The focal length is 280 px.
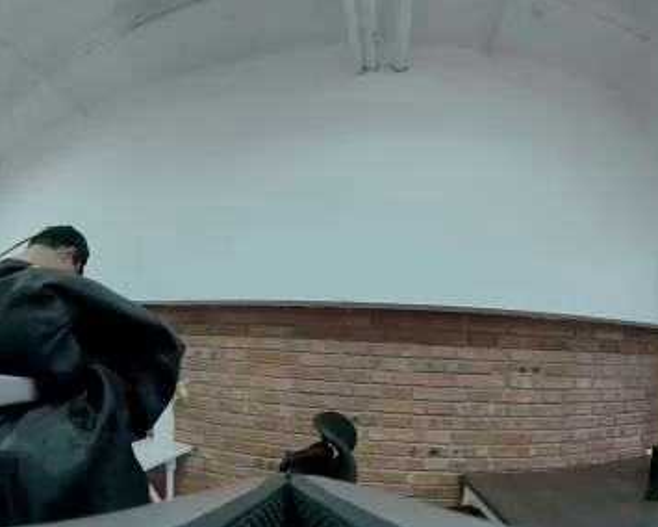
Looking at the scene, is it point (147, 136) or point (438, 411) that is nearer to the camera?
point (438, 411)

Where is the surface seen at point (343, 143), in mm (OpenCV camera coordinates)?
(74, -561, 1318)

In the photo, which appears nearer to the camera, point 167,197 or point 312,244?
point 312,244

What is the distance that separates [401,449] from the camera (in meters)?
0.944

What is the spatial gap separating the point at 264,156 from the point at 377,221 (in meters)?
0.638

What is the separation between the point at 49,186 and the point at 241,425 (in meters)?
2.304

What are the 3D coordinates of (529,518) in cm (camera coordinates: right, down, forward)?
(62.6, 69.5, 52.3)

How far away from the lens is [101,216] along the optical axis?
1370mm

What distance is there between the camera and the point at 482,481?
810mm

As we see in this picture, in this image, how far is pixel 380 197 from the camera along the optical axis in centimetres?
119.9

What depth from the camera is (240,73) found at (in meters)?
1.620

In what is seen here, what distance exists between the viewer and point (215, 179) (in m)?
1.331

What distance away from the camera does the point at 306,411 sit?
1037 millimetres

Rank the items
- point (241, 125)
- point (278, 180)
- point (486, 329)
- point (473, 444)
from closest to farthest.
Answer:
point (473, 444) → point (486, 329) → point (278, 180) → point (241, 125)

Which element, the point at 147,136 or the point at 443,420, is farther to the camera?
the point at 147,136

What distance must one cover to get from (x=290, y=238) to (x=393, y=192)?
0.477 m

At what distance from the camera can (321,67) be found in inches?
60.89

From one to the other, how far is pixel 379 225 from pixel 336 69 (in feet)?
3.416

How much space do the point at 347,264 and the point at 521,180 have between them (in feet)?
2.917

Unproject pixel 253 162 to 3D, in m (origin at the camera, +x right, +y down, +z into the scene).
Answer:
(-0.357, -0.500, 1.338)

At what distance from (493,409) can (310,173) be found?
127.2 cm

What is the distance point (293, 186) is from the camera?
126.0cm

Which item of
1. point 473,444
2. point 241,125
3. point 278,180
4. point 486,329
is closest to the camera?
point 473,444
